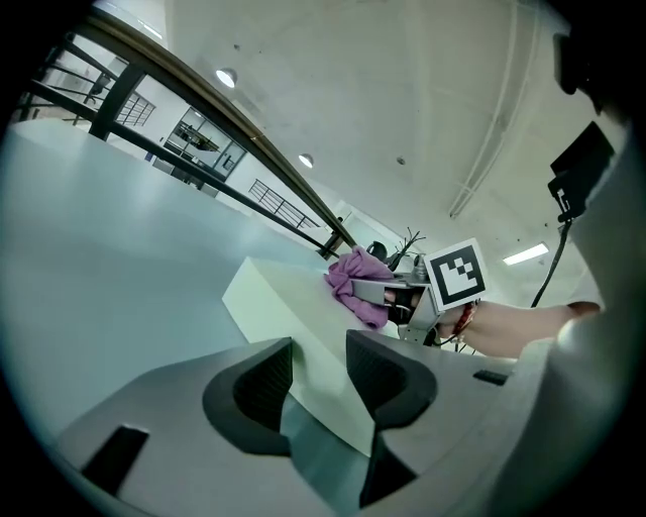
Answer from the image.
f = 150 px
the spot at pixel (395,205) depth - 3.90 metres
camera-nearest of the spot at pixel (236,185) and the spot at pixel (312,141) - the spot at pixel (312,141)
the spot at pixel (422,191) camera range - 3.41 metres
